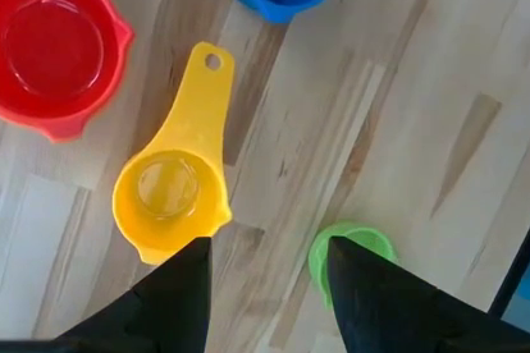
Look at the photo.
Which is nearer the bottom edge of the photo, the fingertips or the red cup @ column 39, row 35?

The fingertips.

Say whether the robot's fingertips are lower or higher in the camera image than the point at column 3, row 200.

Lower.

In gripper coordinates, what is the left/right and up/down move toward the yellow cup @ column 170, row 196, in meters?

Left by 0.058 m, down by 0.054 m.

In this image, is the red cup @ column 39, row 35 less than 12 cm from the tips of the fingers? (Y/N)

N.

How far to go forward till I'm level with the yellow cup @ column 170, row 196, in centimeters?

18.1 cm.

